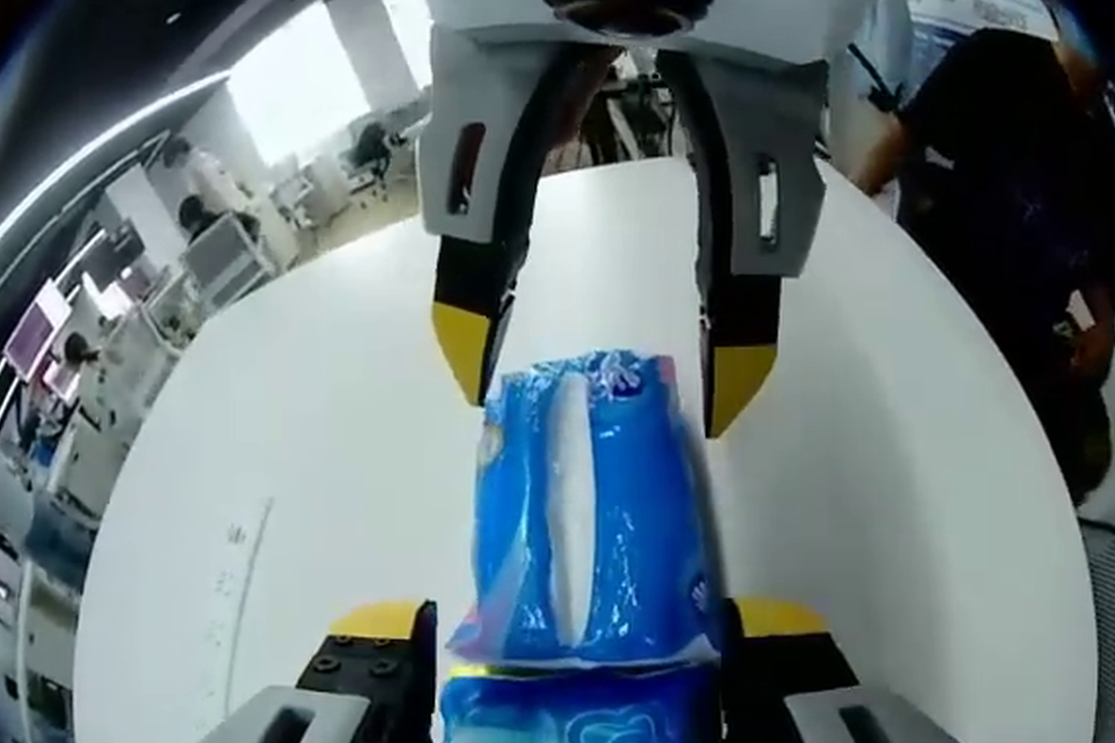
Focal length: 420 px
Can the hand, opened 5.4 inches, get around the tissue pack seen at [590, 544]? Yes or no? Yes.
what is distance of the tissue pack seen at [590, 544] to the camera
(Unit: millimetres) 130
